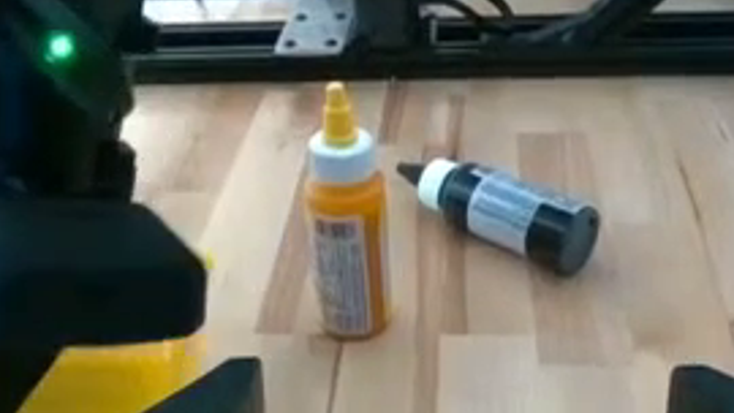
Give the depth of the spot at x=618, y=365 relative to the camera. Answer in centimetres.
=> 37.8 centimetres.
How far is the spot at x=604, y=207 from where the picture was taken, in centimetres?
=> 48.3 centimetres.
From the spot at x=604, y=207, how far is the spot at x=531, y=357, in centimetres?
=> 13.1 centimetres.
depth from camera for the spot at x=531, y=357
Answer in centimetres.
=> 38.7 centimetres.
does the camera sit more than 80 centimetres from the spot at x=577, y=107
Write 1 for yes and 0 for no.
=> 0
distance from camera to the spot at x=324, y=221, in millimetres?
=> 373 millimetres.
